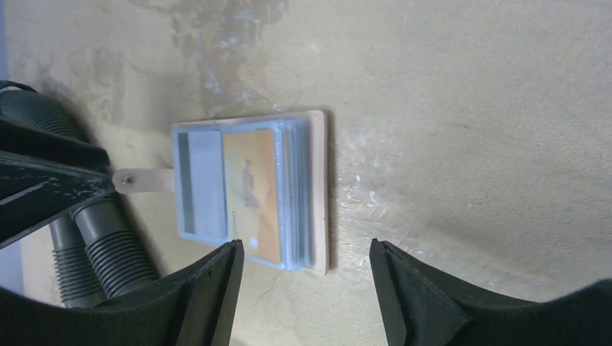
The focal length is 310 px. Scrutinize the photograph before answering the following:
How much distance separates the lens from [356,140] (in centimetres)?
18.5

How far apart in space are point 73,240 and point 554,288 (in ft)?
1.460

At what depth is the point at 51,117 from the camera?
1.198 feet

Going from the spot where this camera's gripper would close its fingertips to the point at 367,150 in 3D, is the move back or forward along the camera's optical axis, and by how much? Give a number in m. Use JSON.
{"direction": "forward", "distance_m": 0.035}

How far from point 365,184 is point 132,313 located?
0.464ft

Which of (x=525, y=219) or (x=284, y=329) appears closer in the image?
(x=525, y=219)

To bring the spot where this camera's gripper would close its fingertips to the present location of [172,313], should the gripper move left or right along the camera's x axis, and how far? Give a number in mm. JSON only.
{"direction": "left", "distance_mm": 33}

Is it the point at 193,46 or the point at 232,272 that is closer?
the point at 232,272

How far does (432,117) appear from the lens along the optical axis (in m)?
0.159

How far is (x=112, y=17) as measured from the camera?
0.325m

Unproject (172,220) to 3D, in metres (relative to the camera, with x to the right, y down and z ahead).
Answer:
(-0.133, 0.042, 0.299)

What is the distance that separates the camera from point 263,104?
8.72 inches

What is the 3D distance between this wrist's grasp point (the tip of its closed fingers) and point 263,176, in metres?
0.071

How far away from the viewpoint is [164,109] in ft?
0.947

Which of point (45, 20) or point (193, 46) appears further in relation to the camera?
point (45, 20)

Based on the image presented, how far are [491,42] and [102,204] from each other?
14.33 inches

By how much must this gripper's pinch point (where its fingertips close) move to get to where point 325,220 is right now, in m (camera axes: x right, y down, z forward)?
(0.011, -0.007, 0.055)

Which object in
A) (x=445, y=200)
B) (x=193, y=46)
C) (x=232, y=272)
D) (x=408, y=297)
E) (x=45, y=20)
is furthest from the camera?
(x=45, y=20)

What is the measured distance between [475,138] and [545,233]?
5.2 cm

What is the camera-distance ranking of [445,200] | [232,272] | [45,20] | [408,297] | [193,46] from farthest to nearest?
[45,20] > [193,46] > [445,200] > [232,272] > [408,297]

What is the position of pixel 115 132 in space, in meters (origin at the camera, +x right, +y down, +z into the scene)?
(-0.219, -0.049, 0.346)

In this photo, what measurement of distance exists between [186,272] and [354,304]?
0.127 meters

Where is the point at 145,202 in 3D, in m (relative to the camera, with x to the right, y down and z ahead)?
(-0.173, 0.027, 0.324)

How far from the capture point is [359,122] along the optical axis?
182mm

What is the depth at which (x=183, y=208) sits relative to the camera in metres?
0.268

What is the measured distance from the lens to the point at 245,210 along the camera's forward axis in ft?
0.711

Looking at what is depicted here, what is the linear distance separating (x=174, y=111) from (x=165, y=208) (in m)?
0.095
